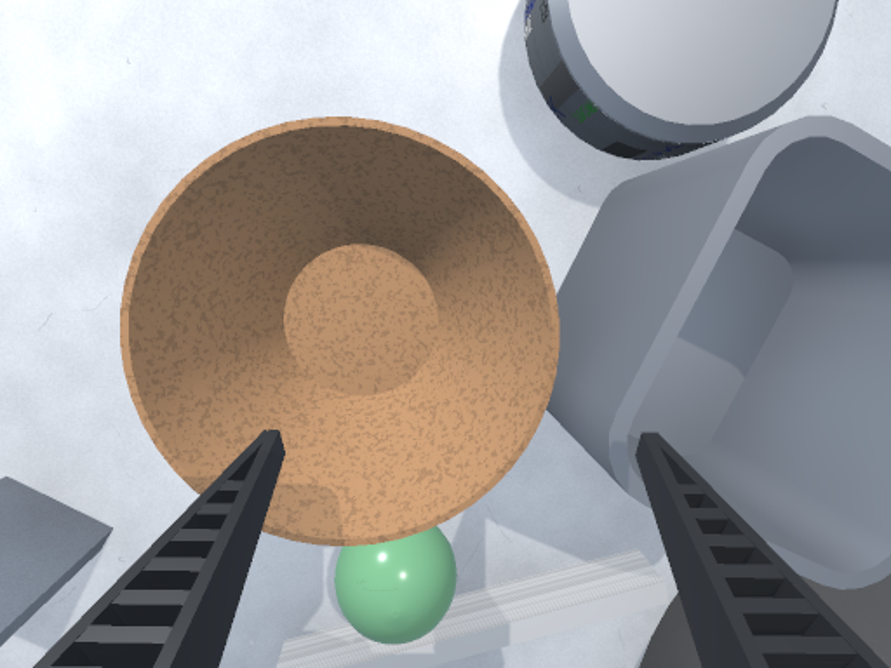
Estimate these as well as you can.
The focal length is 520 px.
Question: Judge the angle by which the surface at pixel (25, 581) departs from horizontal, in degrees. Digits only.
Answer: 90

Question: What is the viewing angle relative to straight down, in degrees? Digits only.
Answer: 9

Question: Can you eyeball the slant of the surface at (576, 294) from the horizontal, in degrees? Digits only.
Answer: 90

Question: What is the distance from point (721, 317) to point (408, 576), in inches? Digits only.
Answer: 5

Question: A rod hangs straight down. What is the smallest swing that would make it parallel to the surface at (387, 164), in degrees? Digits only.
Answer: 27

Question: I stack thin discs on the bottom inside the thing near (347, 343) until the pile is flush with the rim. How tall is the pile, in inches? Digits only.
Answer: 2

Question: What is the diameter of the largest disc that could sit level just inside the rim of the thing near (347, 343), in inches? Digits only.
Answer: 4

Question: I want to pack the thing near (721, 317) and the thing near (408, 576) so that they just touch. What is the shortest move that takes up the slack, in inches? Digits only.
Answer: 2

